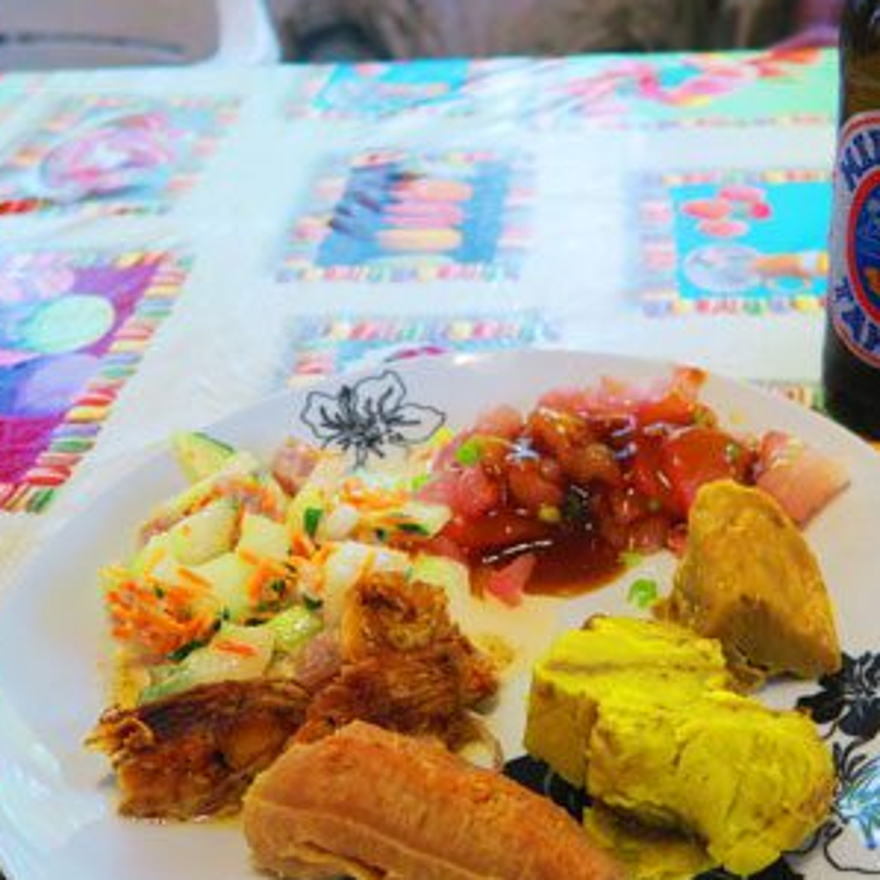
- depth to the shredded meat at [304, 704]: 38.3 centimetres
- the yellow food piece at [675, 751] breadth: 5.0 centimetres
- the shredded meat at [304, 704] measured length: 8.9 centimetres
